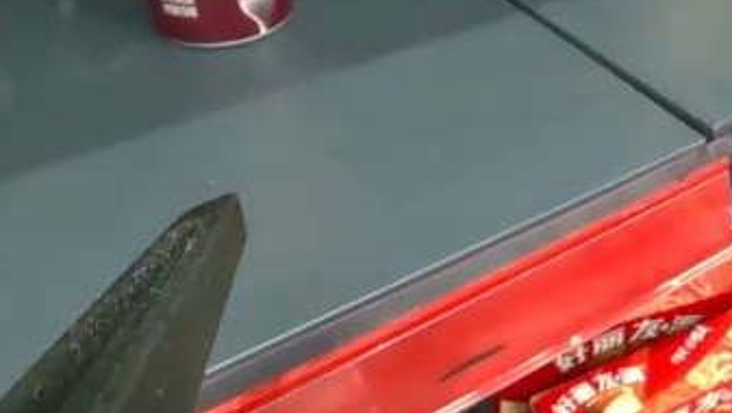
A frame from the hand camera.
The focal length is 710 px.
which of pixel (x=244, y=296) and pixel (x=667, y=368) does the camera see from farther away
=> Pixel (x=667, y=368)
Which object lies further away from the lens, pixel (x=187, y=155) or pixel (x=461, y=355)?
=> Pixel (x=187, y=155)
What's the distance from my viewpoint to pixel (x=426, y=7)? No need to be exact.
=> 35cm
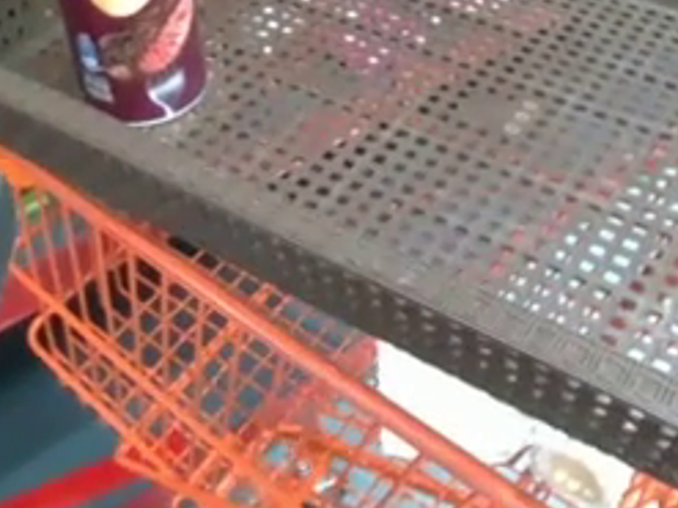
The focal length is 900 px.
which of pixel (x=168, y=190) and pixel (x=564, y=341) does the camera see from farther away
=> Pixel (x=168, y=190)
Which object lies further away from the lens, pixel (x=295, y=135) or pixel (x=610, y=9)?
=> Pixel (x=610, y=9)
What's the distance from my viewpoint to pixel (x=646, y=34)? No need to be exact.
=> 52cm
